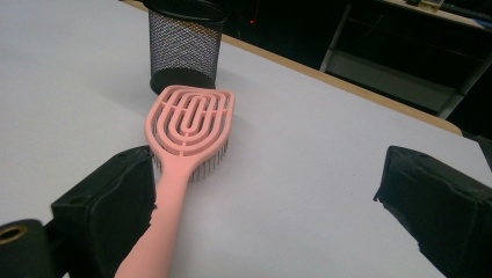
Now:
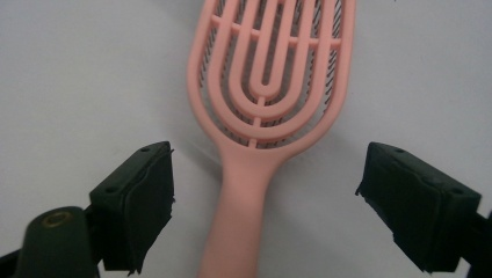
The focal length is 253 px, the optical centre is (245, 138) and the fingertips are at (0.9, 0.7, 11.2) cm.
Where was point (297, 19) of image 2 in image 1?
[206, 104]
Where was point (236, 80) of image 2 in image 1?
[172, 126]
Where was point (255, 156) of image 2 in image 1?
[182, 160]
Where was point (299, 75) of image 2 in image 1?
[206, 124]
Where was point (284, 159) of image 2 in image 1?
[199, 161]
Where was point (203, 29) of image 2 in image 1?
[154, 105]
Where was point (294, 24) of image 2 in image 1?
[204, 106]
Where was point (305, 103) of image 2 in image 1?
[211, 134]
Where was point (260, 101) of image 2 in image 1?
[185, 135]
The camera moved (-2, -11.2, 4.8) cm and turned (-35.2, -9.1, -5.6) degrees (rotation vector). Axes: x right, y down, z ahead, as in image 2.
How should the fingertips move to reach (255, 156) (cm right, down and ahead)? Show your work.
Same point in image 1: (182, 160)
Lens distortion: small
With the camera's turn undone = (182, 160) rotated by (35.2, 9.1, 5.6) degrees = (225, -13)
Shift in y = -13 - 156 = -169 px
Pixels from centre = -13 - 138 = -151 px
Depth = (focal length × move down - pixels from centre × move ahead) / shift = (253 × (-11.2) - (-151) × 4.8) / (-169) = (-2833.6 - (-724.8)) / (-169) = -2108.8 / (-169) = 12.5 cm
Right of the camera = (x - centre x) × depth / focal length = (255 - 245) × 12.5 / 253 = 0.5 cm
Down from the camera = (y - centre y) × depth / focal length = (156 - 138) × 12.5 / 253 = 0.9 cm
Offset = (right, down, depth) - fingertips = (0.5, 0.9, 12.5) - (0.9, 0.7, 11.2) = (-0.4, 0.2, 1.3) cm
Between the fingers? maybe
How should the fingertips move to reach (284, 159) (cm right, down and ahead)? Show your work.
Same point in image 1: (199, 161)
Lens distortion: small
With the camera's turn undone = (199, 161) rotated by (35.2, 9.1, 5.6) degrees = (243, -11)
Shift in y = -11 - 159 = -170 px
Pixels from centre = -11 - 138 = -149 px
Depth = (focal length × move down - pixels from centre × move ahead) / shift = (253 × (-11.2) - (-149) × 4.8) / (-170) = (-2833.6 - (-715.2)) / (-170) = -2118.4 / (-170) = 12.5 cm
Right of the camera = (x - centre x) × depth / focal length = (284 - 245) × 12.5 / 253 = 1.9 cm
Down from the camera = (y - centre y) × depth / focal length = (159 - 138) × 12.5 / 253 = 1.0 cm
Offset = (right, down, depth) - fingertips = (1.9, 1.0, 12.5) - (0.9, 0.7, 11.2) = (1.0, 0.3, 1.3) cm
Between the fingers? maybe
